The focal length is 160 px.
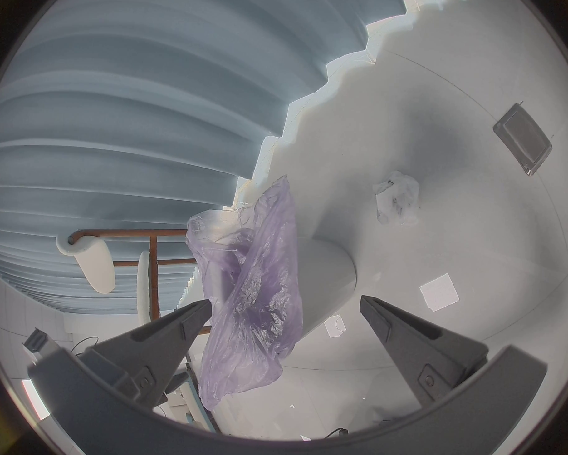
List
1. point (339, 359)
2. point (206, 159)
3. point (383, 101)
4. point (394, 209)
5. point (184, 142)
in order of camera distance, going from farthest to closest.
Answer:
point (206, 159), point (184, 142), point (339, 359), point (383, 101), point (394, 209)

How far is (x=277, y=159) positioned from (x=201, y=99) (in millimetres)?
332

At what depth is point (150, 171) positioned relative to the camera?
48.9 centimetres

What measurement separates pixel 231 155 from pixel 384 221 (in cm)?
54.6

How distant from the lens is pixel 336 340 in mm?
367

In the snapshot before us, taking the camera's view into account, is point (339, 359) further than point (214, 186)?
No

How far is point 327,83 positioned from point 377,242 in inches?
20.80

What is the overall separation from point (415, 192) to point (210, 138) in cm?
60.2

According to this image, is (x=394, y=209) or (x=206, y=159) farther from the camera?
(x=206, y=159)

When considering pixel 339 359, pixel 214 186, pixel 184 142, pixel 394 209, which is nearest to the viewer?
pixel 394 209

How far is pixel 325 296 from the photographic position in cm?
26.1

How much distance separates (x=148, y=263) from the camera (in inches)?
18.77

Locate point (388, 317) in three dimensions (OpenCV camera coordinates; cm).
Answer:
(5.1, 4.5, 6.5)

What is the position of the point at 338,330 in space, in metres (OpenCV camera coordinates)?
(0.140, 0.269, 0.369)

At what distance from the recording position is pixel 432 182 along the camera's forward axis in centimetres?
23.5

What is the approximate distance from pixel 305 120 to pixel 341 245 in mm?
428

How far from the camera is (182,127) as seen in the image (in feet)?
1.353

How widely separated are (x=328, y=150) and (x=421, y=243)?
1.086 ft

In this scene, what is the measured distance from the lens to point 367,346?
11.93 inches

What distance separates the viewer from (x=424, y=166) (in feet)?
0.802

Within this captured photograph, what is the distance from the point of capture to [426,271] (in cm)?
23.8

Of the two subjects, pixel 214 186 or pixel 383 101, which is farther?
pixel 214 186

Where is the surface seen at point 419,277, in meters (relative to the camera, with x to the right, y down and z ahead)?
(0.261, 0.098, 0.248)
